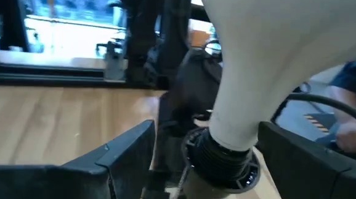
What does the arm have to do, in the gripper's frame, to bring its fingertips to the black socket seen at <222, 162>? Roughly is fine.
right: 1 cm / down: 2 cm / forward: 0 cm

